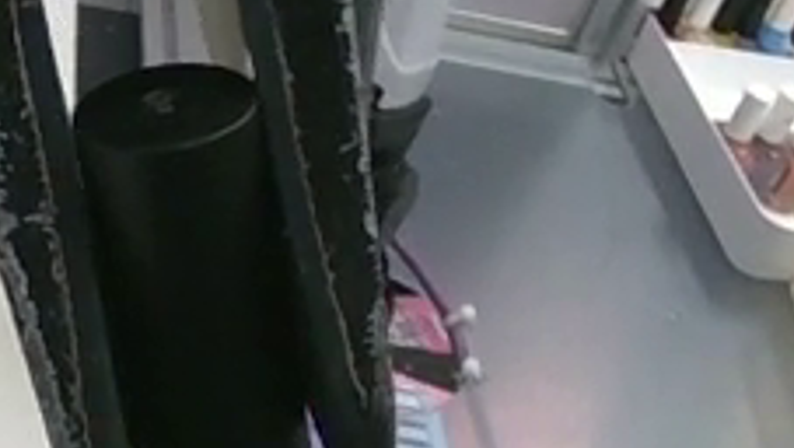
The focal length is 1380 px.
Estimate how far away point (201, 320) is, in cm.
11.2
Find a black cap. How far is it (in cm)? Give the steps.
Position in the image: (194, 260)
Edge pixels: (108, 305), (287, 272)
Size in pixels = √((287 − 108)² + (305 − 272)²) = 182 px
Real size ≈ 1.5 cm
Distance from the camera = focal length × real size ÷ size in pixels = 1380 × 1.5 ÷ 182 = 11.4 cm
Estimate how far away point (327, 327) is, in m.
0.11
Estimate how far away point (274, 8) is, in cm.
10.8
